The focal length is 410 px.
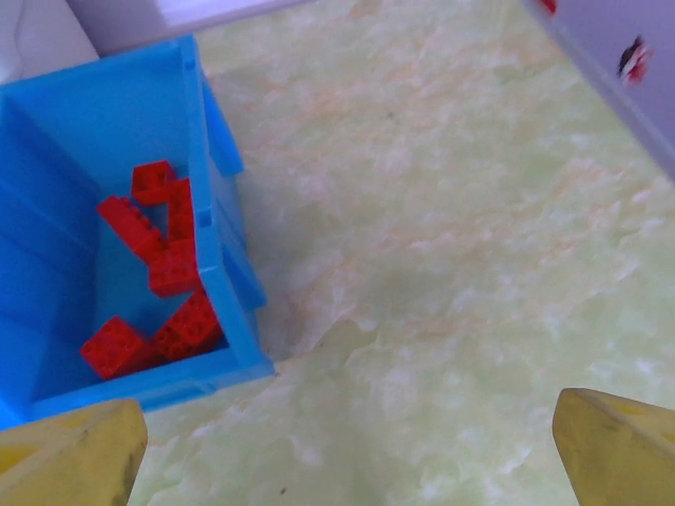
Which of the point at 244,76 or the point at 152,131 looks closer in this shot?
the point at 152,131

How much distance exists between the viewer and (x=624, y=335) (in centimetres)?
27.3

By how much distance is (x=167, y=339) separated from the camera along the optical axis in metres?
0.284

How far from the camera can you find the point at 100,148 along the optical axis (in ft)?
1.142

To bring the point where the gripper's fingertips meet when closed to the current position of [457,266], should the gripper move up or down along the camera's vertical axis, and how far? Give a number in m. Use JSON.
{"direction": "up", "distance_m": 0.027}

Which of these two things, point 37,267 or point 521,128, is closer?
point 37,267

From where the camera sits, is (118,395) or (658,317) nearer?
(118,395)

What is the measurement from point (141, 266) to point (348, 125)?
8.85 inches

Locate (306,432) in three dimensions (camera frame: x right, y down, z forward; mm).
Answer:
(-22, 117, 267)

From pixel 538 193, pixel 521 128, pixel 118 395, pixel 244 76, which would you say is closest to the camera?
pixel 118 395

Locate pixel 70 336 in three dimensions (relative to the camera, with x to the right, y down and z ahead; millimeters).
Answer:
(-196, 60, 295)

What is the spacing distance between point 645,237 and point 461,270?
14.0cm

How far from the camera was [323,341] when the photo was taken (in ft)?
0.971

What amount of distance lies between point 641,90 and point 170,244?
476mm

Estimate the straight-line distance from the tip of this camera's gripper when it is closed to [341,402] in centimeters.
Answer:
19.2

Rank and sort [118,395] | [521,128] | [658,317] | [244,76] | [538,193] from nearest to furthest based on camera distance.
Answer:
[118,395], [658,317], [538,193], [521,128], [244,76]

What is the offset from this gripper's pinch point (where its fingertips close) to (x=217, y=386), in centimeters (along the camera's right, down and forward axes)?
(-7.8, 4.6, 16.1)

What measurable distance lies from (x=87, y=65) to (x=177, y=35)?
270mm

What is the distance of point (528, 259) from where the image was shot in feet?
1.007

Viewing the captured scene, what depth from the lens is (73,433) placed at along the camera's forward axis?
7.4cm

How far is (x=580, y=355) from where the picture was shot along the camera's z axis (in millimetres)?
270

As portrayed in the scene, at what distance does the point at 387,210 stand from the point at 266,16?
324 millimetres

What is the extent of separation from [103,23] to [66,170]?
0.870ft

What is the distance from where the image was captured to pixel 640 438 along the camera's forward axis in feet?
0.219

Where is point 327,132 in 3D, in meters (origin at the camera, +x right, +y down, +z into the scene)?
(-0.012, -0.116, 0.393)

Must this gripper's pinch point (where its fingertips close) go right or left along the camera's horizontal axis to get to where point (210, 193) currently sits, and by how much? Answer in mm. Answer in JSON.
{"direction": "left", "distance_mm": 75}

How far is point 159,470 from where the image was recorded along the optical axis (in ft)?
0.873
